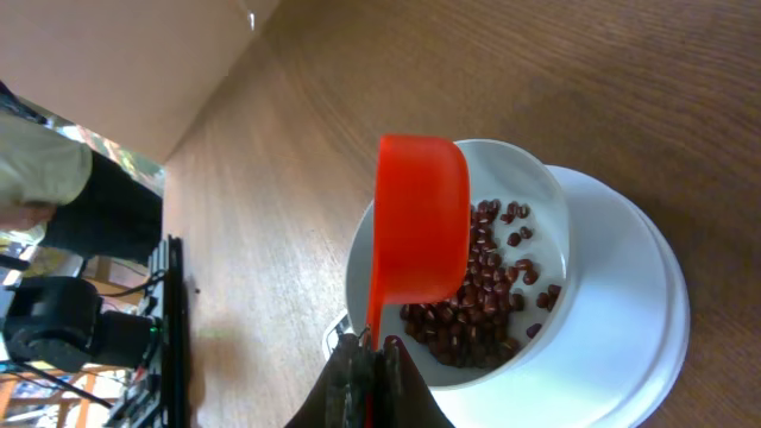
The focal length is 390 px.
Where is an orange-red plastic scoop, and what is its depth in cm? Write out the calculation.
Location: (421, 231)
Edge pixels: (373, 241), (467, 246)
Apparent span = √((467 − 373)² + (246 − 241)²) = 94 px
True span ≈ 2.5 cm
Distance = focal length × true span / apparent span = 390 × 2.5 / 94 = 10.4 cm
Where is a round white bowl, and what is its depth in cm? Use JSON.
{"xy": [511, 177], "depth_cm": 19.8}
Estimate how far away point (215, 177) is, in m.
0.653
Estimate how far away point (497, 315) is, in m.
0.192
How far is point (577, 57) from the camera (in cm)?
27.7
